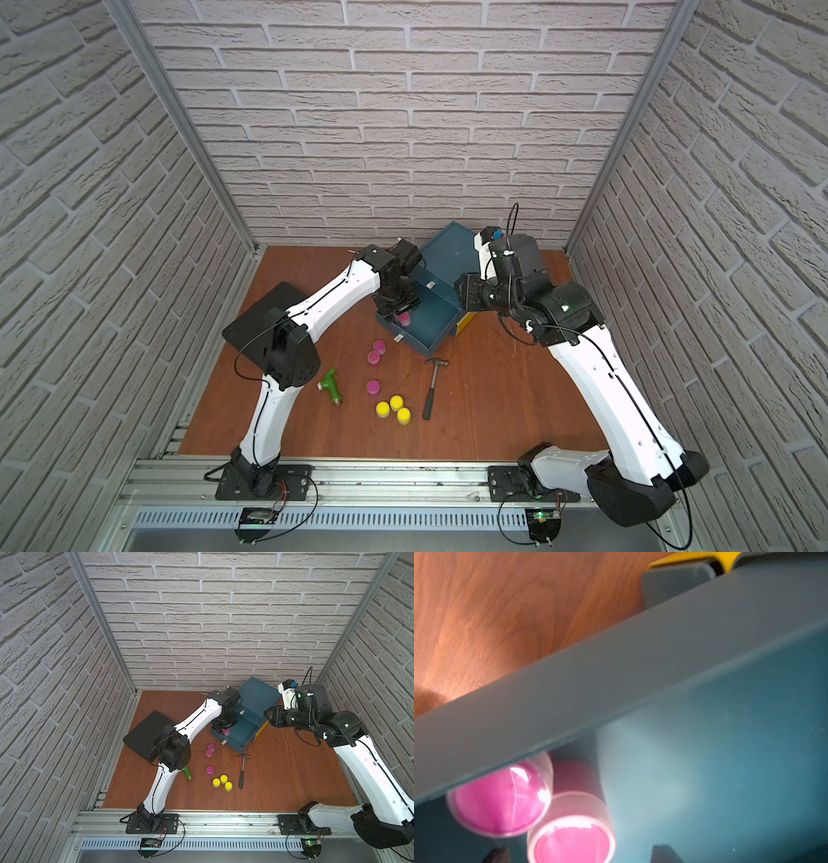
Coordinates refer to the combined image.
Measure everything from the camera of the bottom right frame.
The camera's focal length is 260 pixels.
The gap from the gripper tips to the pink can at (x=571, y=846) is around 0.5 cm.
